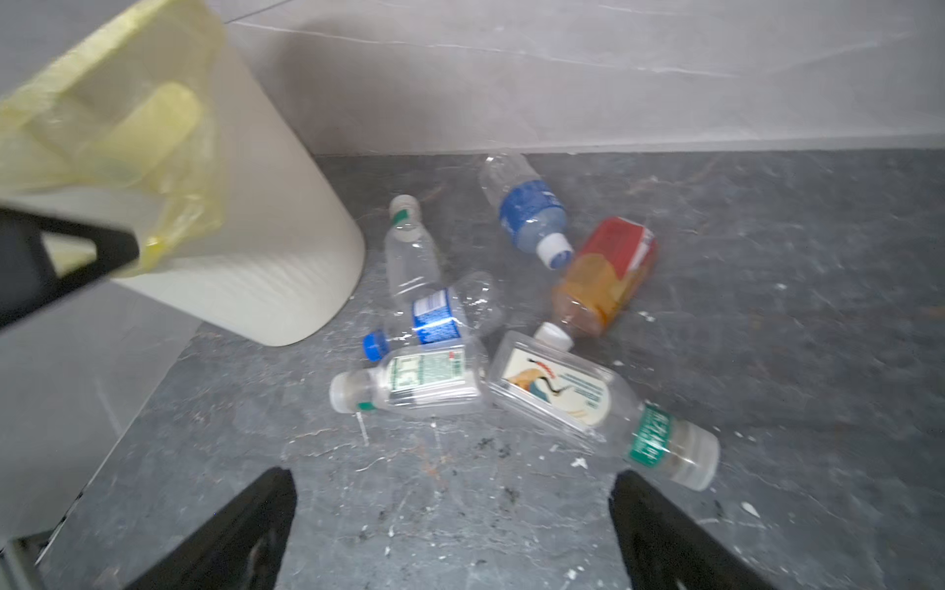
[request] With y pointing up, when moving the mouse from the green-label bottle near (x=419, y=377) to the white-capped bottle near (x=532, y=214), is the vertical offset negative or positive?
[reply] positive
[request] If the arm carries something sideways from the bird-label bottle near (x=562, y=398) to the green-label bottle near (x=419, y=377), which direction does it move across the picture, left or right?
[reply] left
